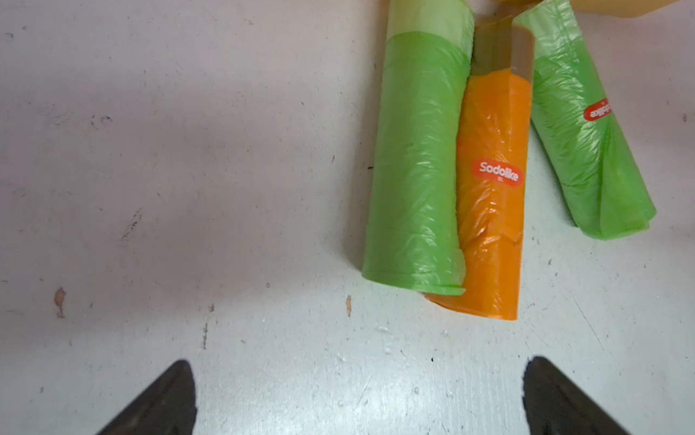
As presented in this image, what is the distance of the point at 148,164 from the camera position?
0.159 metres

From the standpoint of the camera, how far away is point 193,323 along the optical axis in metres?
0.165

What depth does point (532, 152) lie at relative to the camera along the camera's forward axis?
0.803 feet

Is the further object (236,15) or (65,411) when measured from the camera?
(236,15)

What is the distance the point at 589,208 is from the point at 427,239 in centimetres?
13.6

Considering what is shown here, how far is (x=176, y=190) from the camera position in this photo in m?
0.163

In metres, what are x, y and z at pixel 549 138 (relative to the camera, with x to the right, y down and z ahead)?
(0.133, -0.049, 0.230)

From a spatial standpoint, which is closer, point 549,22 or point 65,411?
point 65,411

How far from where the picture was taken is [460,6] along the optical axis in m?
0.180

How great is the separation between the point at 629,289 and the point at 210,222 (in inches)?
11.78

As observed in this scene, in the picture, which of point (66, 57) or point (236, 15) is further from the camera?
point (236, 15)

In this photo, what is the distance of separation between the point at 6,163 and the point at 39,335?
6.3 cm

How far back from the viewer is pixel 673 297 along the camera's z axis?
0.293 meters

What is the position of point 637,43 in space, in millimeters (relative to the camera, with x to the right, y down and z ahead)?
(253, -142, 295)

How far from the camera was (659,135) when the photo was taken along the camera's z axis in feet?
0.982

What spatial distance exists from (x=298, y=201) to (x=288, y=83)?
58 millimetres

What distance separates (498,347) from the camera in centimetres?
22.6

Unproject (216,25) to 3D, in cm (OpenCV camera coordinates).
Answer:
(-6.4, -8.9, 17.0)

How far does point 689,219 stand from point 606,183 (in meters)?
0.168

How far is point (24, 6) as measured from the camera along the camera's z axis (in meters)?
0.143
